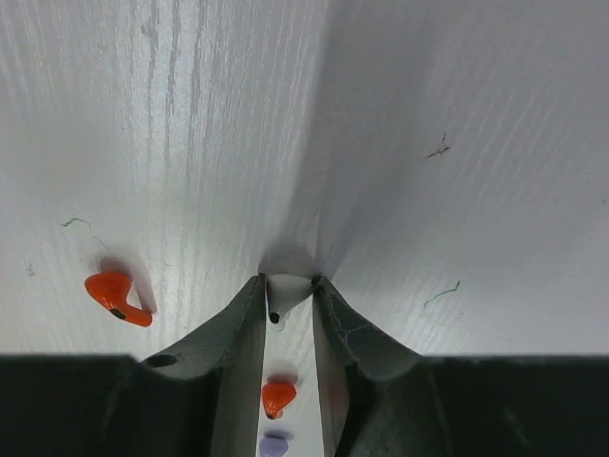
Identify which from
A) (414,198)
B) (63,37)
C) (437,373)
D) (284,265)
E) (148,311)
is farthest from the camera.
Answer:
(148,311)

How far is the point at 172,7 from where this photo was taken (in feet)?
0.32

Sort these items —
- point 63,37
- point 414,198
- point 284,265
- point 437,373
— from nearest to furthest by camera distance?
point 437,373 < point 63,37 < point 414,198 < point 284,265

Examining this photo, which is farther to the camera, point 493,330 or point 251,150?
point 493,330

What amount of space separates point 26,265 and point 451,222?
6.29 inches

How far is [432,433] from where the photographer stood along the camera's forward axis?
32mm

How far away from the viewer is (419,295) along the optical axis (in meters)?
0.15

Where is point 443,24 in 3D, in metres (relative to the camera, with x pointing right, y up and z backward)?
(0.033, 0.048, -0.096)

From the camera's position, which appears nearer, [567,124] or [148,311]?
[567,124]

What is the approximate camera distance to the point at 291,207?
0.428 feet

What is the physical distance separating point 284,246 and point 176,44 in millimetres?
70

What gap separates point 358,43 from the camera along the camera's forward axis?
99 millimetres

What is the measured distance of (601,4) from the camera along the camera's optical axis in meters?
0.09

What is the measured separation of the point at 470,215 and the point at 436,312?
1.80 inches

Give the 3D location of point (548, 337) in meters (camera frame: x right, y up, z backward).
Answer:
(0.096, -0.043, -0.160)

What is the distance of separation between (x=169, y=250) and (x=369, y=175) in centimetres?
7.6

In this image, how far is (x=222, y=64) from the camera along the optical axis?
104mm

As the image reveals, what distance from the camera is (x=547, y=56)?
0.10 metres

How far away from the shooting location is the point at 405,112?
0.358ft

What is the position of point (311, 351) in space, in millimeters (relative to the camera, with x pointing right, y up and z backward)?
(3, -54, -176)

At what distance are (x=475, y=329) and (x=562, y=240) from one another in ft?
0.16

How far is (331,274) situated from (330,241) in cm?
1.5

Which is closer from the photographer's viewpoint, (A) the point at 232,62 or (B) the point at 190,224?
(A) the point at 232,62
